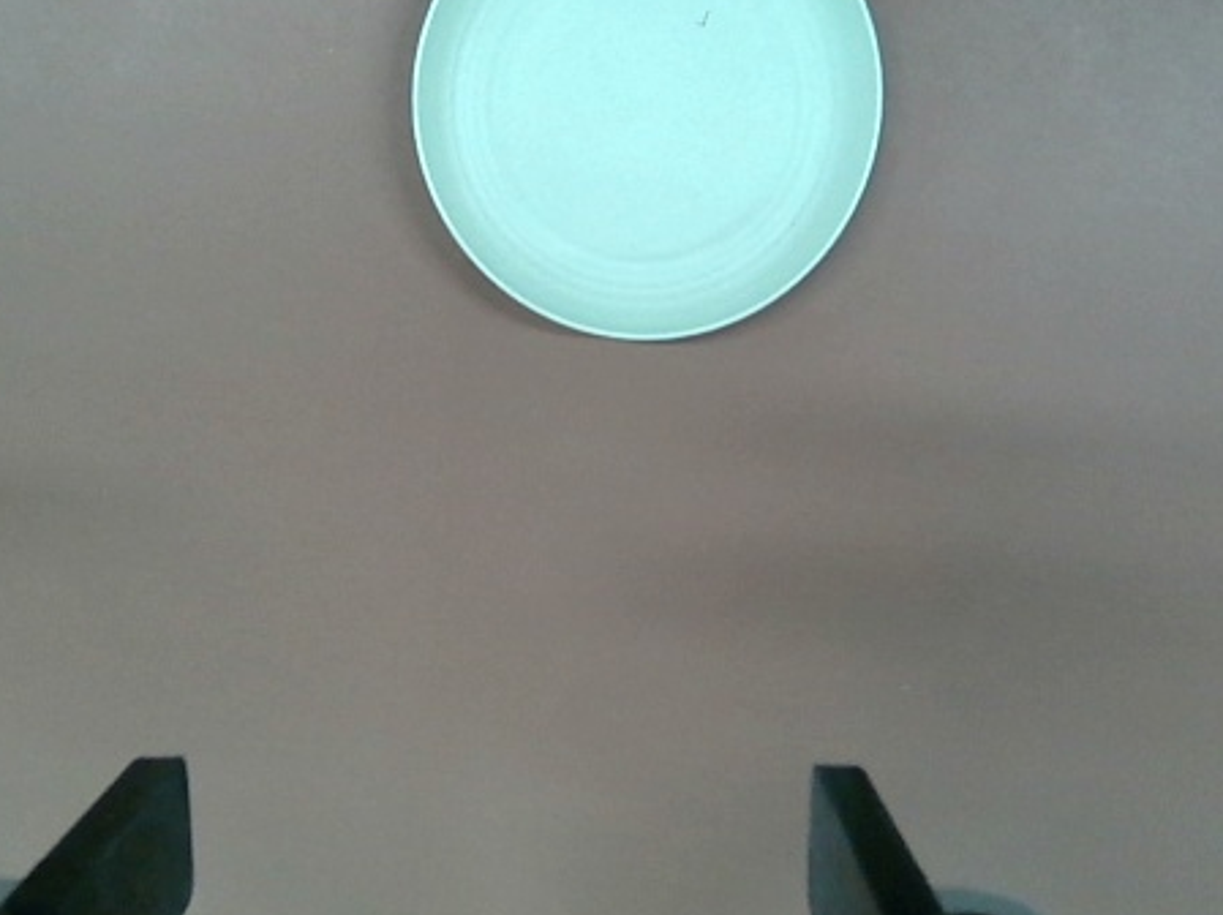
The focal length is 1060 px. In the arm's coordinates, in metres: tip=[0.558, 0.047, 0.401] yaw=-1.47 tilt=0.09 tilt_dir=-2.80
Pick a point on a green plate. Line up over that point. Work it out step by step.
Green plate: pixel (646, 61)
Spot straight below the gripper: (533, 361)
Gap right in the picture ≈ 0.059 m
Gap up in the picture ≈ 0.150 m
Picture right, in the arm's axes = (cos(yaw), sin(yaw)) = (cos(-1.47), sin(-1.47)) = (0.101, -0.995)
Picture up, in the arm's axes = (-sin(yaw), cos(yaw)) = (0.995, 0.101)
Move = gap right × picture right + gap up × picture up = 0.059 × (0.101, -0.995) + 0.150 × (0.995, 0.101) = (0.155, -0.044) m
New position = tip + move = (0.558, 0.047) + (0.155, -0.044) = (0.713, 0.003) m
Length of the move = √(0.155² + (-0.044)²) = 0.161 m
Lined up before the move (within 0.02 m)? 0.161 ≥ 0.02, so no
